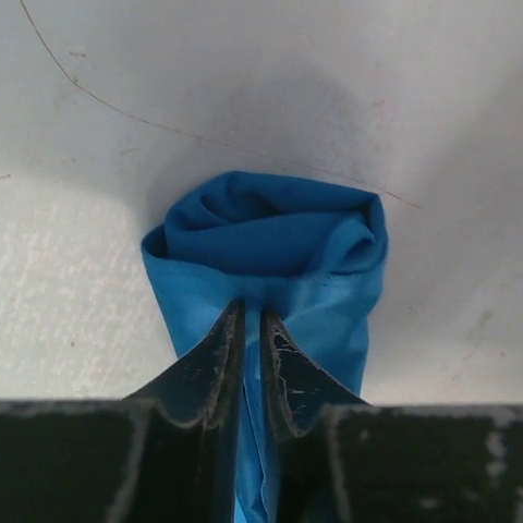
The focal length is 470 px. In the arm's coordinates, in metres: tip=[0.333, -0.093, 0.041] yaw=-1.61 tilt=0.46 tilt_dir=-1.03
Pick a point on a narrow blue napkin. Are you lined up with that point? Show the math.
Narrow blue napkin: pixel (275, 240)
Spot straight below the gripper: (219, 266)
Error right in the picture ≈ 0.012 m
Error up in the picture ≈ 0.022 m
Picture right, in the arm's axes = (cos(yaw), sin(yaw)) = (cos(-1.61), sin(-1.61)) = (-0.039, -0.999)
Picture up, in the arm's axes = (-sin(yaw), cos(yaw)) = (0.999, -0.039)
Move = error right * picture right + error up * picture up = 0.012 * (-0.039, -0.999) + 0.022 * (0.999, -0.039) = (0.022, -0.013) m
Target = tip + move = (0.333, -0.093) + (0.022, -0.013) = (0.355, -0.106) m
Length of the move = sqrt(0.022^2 + (-0.013)^2) = 0.026 m
Lined up (within 0.02 m)? 0.026 >= 0.02, so no
